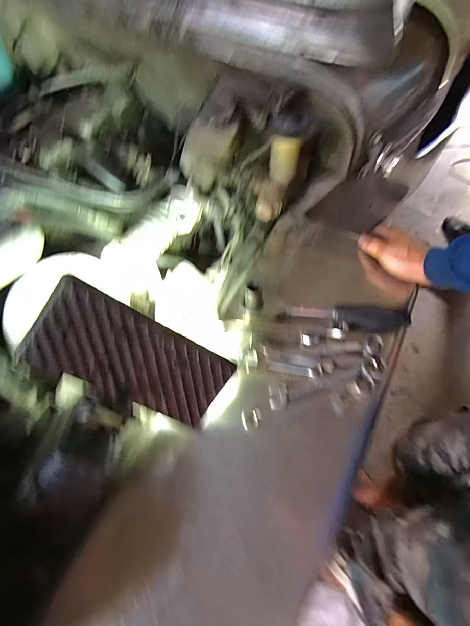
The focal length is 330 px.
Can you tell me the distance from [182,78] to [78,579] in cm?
90.9

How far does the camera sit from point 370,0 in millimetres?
438

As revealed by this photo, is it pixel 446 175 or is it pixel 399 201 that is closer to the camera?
pixel 399 201

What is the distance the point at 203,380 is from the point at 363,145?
501mm

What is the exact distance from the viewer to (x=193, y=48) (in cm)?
59.9

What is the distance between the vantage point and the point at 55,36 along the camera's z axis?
756mm

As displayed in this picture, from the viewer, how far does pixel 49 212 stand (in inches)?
23.53

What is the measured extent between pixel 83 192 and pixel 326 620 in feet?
4.161

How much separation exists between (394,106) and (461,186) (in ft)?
4.683

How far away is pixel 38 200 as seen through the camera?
1.912ft

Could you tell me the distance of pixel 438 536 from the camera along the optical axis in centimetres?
46.1

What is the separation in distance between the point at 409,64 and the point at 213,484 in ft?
2.590

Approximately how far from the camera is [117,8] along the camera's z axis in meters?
0.604

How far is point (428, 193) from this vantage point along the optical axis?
174.1 cm

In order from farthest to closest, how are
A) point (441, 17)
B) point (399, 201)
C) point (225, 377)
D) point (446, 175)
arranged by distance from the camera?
point (446, 175) → point (399, 201) → point (441, 17) → point (225, 377)

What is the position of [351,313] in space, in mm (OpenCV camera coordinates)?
(170, 0, 487)

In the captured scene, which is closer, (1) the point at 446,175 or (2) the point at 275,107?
(2) the point at 275,107

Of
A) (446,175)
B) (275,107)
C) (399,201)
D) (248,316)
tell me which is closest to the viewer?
(248,316)

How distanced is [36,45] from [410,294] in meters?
0.974

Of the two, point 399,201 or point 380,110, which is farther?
point 399,201

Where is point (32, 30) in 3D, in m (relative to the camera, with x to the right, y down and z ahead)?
(-0.453, -0.632, 0.742)

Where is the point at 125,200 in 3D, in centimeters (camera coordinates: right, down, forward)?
(-19.9, -20.5, 60.7)

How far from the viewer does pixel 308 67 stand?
51.9 centimetres
